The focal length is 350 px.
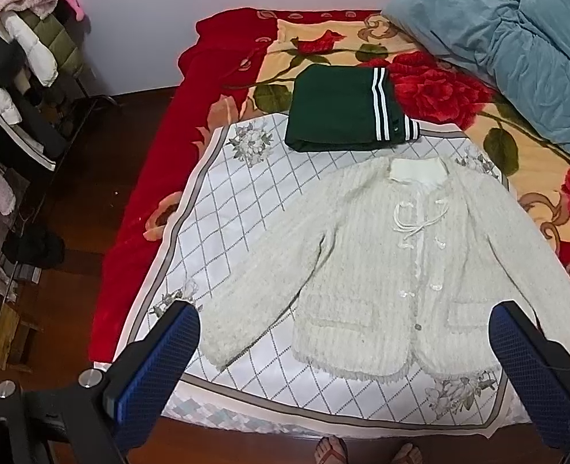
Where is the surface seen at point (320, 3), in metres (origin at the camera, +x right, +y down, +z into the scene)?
(0.118, -0.966, 1.264)

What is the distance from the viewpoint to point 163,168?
38.42 inches

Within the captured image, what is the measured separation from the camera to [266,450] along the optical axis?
3.227ft

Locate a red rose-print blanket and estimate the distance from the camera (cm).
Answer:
(224, 39), 125.1 cm

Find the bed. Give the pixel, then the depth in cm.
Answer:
(139, 212), 91.2 cm

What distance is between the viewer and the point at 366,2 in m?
1.219

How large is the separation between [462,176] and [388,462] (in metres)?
0.890

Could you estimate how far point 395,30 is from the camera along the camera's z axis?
114.7cm

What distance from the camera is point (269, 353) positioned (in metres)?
0.684

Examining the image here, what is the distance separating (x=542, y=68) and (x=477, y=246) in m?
0.606

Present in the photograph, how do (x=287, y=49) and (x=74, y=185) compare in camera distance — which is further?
(x=74, y=185)

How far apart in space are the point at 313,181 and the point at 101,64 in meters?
1.648

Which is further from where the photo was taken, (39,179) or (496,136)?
(39,179)

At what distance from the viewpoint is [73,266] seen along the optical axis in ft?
4.787

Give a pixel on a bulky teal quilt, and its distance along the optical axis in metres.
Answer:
[569, 79], 0.703 metres

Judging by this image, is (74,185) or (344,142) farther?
(74,185)

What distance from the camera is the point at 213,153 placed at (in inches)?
38.47

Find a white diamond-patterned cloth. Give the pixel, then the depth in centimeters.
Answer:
[248, 201], 88.8 centimeters

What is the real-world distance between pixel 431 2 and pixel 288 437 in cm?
147.9

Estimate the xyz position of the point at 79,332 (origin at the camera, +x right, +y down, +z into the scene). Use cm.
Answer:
(-90.5, 44.6, 129.7)

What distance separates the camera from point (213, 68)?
46.00 inches
